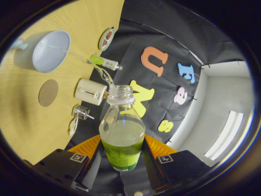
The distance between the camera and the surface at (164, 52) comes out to 75.6 centimeters.
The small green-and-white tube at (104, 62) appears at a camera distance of 44.1 centimeters.
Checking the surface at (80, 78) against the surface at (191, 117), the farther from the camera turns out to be the surface at (191, 117).
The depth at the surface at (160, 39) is 69.4 centimeters.
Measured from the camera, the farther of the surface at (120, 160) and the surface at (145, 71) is the surface at (145, 71).
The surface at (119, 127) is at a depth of 9.4 centimeters.
